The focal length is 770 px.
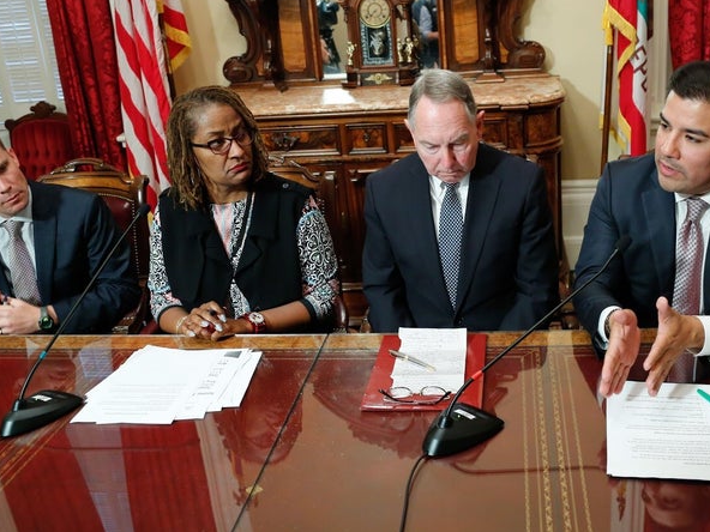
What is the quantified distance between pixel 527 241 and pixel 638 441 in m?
0.89

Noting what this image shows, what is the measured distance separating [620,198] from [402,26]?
84.0 inches

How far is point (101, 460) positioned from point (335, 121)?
2280 mm

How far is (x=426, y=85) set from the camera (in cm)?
197

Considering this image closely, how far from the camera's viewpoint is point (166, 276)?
2250 mm

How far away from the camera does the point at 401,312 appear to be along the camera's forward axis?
2.20 metres

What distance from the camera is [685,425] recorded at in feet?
4.32

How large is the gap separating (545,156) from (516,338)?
1908 mm

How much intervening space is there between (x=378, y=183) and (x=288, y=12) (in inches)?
80.0

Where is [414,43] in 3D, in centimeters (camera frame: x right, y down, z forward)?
(29, -108, 372)

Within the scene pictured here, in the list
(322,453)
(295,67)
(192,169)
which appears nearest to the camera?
(322,453)

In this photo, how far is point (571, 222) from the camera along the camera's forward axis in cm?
402

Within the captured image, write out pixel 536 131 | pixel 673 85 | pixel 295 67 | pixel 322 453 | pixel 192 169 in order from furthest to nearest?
pixel 295 67 → pixel 536 131 → pixel 192 169 → pixel 673 85 → pixel 322 453

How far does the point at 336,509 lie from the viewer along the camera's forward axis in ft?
4.01

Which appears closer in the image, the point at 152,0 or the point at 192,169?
the point at 192,169

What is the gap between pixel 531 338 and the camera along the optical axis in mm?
1713

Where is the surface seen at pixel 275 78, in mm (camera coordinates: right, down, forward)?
(-405, -955, 3907)

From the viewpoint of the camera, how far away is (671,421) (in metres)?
1.33

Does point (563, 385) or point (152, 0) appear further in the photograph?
point (152, 0)

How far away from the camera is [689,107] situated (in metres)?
1.65

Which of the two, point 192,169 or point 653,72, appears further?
point 653,72

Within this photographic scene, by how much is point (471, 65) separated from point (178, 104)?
6.67 ft

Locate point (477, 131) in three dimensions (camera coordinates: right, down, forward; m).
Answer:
(0.33, -0.36, 2.03)
